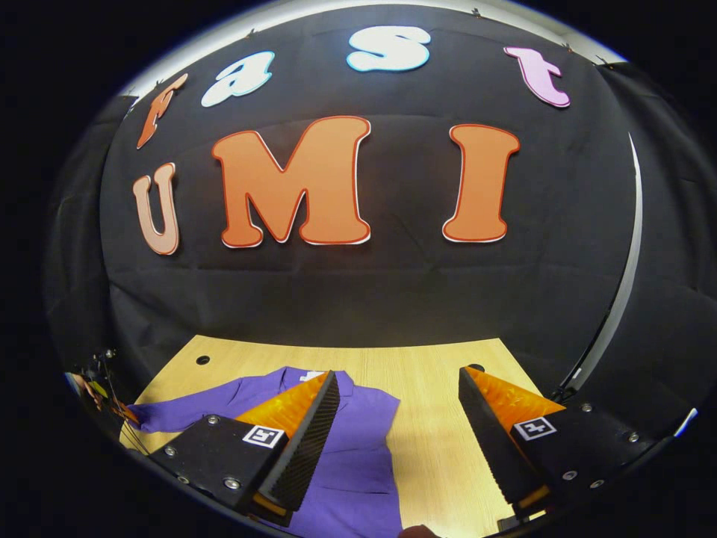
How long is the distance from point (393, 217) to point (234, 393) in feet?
2.039

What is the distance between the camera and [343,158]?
41.1 centimetres

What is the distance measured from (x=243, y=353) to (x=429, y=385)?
1.888 feet

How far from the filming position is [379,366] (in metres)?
0.623

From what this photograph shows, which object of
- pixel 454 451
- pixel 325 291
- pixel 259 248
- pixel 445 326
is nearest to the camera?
pixel 454 451

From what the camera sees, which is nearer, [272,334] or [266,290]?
[266,290]

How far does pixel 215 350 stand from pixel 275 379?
318 mm

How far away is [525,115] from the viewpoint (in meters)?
0.322

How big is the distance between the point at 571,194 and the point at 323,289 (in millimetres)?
693

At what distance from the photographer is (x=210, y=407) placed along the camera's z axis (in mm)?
422

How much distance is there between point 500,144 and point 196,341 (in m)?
1.145

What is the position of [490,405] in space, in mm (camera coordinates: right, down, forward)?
(60, 73, 83)

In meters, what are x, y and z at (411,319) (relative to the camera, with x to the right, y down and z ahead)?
(0.142, 0.155, 0.626)

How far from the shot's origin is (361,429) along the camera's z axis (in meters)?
0.396

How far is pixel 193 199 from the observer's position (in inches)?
18.18

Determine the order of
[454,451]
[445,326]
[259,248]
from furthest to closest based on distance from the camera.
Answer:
1. [445,326]
2. [259,248]
3. [454,451]

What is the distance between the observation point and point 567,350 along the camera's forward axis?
55.6cm

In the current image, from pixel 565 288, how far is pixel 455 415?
0.505 m

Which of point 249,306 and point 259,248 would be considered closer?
point 259,248

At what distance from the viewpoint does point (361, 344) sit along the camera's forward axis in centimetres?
68.9

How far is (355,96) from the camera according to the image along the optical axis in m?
0.351

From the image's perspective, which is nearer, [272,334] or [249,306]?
[249,306]

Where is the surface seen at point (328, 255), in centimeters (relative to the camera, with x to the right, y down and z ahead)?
(-6.5, -3.4, 52.6)
